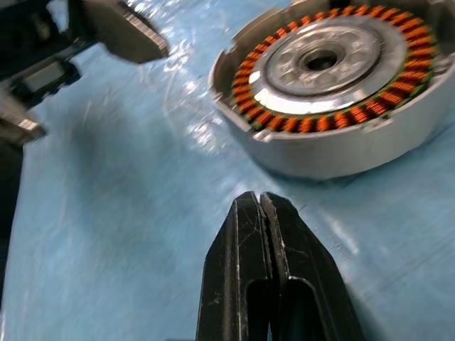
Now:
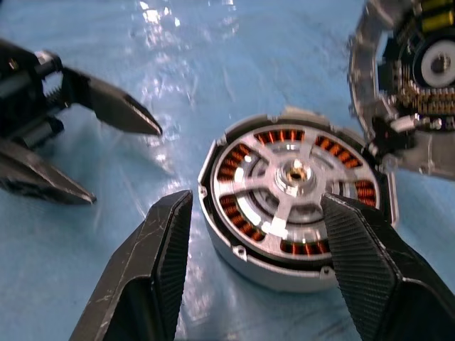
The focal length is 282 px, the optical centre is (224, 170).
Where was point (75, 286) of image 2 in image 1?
[181, 200]
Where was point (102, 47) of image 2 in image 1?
hidden
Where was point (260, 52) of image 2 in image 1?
out of view
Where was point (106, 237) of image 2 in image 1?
[194, 155]
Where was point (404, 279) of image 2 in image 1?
on the gripper
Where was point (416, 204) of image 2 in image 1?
out of view
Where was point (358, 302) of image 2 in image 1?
on the gripper
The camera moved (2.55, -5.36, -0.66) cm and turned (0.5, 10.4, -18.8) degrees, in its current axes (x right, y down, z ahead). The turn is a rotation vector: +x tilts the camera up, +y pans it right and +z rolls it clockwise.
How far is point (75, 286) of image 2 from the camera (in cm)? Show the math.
In image 1: (181, 200)
Lens distortion: small
Corrected for the turn = (181, 200) rotated by (-0.5, -10.4, 18.8) degrees = (119, 179)
Parallax in y = 179 - 286 = -107 px
Pixels from centre = 179 - 170 = 9 px
Depth = (focal length * move down - pixels from centre * move ahead) / parallax = (282 * (-5.36) - 9 * (-0.66)) / (-107) = (-1511.52 - (-5.94)) / (-107) = -1505.58 / (-107) = 14.1 cm
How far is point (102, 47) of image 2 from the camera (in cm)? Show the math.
In image 1: hidden, so can't triangulate
Estimated depth: about 29.6 cm
